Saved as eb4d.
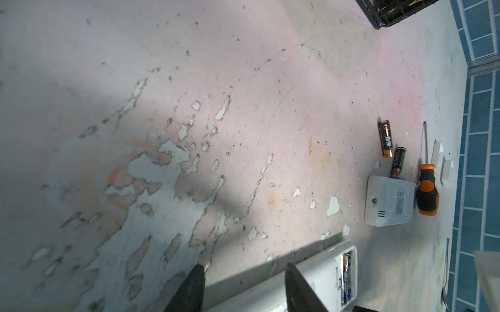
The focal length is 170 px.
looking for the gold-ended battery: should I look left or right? right
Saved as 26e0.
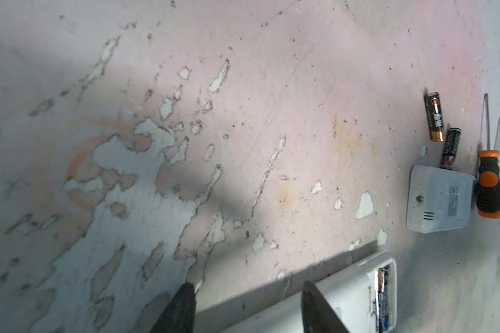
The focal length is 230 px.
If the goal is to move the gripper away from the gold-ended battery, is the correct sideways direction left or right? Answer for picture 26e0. left
